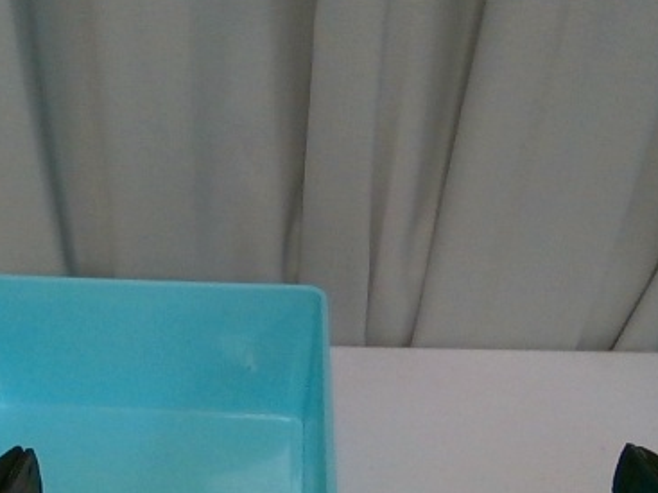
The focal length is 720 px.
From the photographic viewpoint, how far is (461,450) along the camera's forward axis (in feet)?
1.541

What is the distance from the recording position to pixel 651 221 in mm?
527

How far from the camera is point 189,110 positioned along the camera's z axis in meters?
0.450

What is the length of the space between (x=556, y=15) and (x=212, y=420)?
32.6cm

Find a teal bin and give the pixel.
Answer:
(126, 339)

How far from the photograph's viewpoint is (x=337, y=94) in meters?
0.442

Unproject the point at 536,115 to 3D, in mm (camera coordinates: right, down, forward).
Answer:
(127, -80, 465)

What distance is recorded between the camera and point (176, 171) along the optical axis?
47.0 cm

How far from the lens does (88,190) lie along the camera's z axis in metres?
0.487

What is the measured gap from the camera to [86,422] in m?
0.459

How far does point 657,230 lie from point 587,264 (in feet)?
0.175

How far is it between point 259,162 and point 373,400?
18.5cm

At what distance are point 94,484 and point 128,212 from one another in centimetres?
18.2

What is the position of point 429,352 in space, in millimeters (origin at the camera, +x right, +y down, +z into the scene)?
(78, 83, 567)

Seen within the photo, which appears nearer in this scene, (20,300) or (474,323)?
(20,300)

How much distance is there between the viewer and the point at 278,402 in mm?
477

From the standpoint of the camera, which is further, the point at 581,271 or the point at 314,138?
the point at 581,271
